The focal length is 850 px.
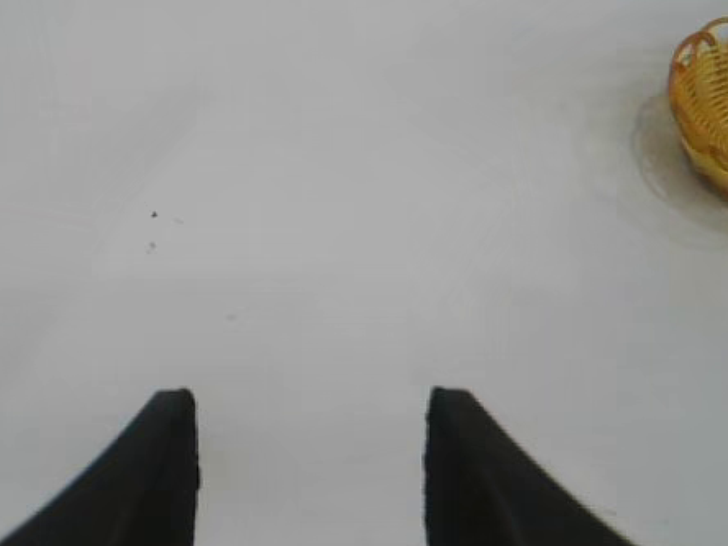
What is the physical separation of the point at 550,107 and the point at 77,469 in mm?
304

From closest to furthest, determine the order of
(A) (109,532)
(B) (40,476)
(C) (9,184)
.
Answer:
(A) (109,532) < (B) (40,476) < (C) (9,184)

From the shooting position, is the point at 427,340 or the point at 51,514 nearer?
the point at 51,514

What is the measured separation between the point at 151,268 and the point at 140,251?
0.01 meters

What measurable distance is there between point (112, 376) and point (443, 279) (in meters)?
0.16

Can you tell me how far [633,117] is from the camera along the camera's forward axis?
46.5cm

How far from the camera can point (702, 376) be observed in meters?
0.38

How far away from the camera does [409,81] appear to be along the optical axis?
0.48m

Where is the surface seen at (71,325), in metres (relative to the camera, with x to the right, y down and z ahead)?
(-0.136, 0.024, 0.388)

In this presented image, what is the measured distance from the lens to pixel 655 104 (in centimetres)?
47.1

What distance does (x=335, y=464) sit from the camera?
350 mm

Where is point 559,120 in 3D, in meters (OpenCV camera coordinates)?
(0.105, -0.082, 0.463)

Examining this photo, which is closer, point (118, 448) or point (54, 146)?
point (118, 448)

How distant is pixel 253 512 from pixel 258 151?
0.20 metres

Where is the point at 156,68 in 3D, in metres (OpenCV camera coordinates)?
(-0.121, -0.120, 0.489)

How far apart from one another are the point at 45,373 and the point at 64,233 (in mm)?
79

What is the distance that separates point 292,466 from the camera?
34.9 centimetres

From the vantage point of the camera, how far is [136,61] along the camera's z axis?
49.3 cm

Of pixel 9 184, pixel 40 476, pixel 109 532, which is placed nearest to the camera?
pixel 109 532

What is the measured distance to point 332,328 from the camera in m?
0.39

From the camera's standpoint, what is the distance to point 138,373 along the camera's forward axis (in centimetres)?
37.3

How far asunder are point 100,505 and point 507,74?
0.43 metres
